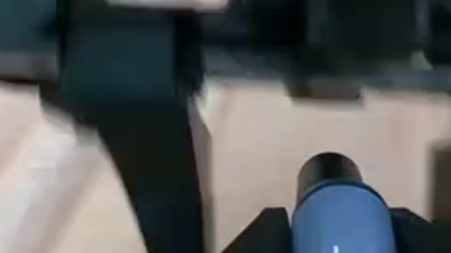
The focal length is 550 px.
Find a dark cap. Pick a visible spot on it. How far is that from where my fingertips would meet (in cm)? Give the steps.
Where the fingertips would meet: at (332, 228), depth ≈ 10.9 cm
Dark cap: at (327, 172), depth ≈ 10.4 cm
Ahead = object depth - fingertip depth = 10.4 - 10.9 = -0.5 cm
Right of the fingertips ≈ -0.1 cm
Down from the fingertips ≈ -1.1 cm
Total distance = √(ahead² + right² + down²) = √((-0.5)² + (-0.1)² + (-1.1)²) = 1.2 cm
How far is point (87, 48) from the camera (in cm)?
10.6
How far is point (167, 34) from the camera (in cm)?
10.8
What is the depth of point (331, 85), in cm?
12.5
